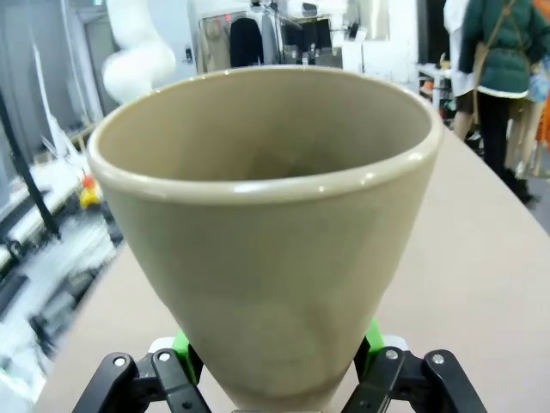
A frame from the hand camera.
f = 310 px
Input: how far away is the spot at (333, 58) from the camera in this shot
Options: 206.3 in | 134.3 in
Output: 134.3 in
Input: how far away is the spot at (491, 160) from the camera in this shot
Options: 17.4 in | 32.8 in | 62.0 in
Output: 62.0 in
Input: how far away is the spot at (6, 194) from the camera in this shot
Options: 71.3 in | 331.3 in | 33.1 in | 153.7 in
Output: 33.1 in
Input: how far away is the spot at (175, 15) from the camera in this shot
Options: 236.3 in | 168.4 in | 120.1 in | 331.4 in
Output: 120.1 in
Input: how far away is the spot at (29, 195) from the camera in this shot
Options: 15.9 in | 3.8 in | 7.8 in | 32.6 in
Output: 32.6 in
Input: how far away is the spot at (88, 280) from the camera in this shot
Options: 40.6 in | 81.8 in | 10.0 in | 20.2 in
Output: 20.2 in
